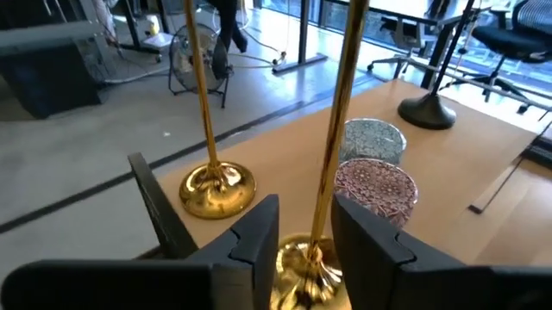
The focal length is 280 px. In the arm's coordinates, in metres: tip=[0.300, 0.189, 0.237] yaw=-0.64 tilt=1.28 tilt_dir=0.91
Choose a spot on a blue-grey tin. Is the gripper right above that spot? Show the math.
Blue-grey tin: at (373, 139)
Spot straight below the gripper: below the image
Error right in the image ~ 0.078 m
Error up in the image ~ 0.136 m
Image right, in the arm's axes = (cos(yaw), sin(yaw)) = (cos(-0.64), sin(-0.64)) = (0.802, -0.597)
Image up, in the arm's axes = (-sin(yaw), cos(yaw)) = (0.597, 0.802)
Move = error right * image right + error up * image up = 0.078 * (0.802, -0.597) + 0.136 * (0.597, 0.802) = (0.144, 0.063) m
Target = tip + move = (0.300, 0.189) + (0.144, 0.063) = (0.444, 0.252) m
Distance to move = sqrt(0.144**2 + 0.063**2) = 0.157 m
Lined up (within 0.02 m)? 0.157 >= 0.02, so no
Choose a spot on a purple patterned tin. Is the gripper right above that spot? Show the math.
Purple patterned tin: at (375, 184)
Spot straight below the gripper: below the image
Error right in the image ~ 0.066 m
Error up in the image ~ 0.078 m
Image right, in the arm's axes = (cos(yaw), sin(yaw)) = (cos(-0.64), sin(-0.64)) = (0.802, -0.597)
Image up, in the arm's axes = (-sin(yaw), cos(yaw)) = (0.597, 0.802)
Move = error right * image right + error up * image up = 0.066 * (0.802, -0.597) + 0.078 * (0.597, 0.802) = (0.099, 0.023) m
Target = tip + move = (0.300, 0.189) + (0.099, 0.023) = (0.399, 0.212) m
Distance to move = sqrt(0.099**2 + 0.023**2) = 0.102 m
Lined up (within 0.02 m)? 0.102 >= 0.02, so no
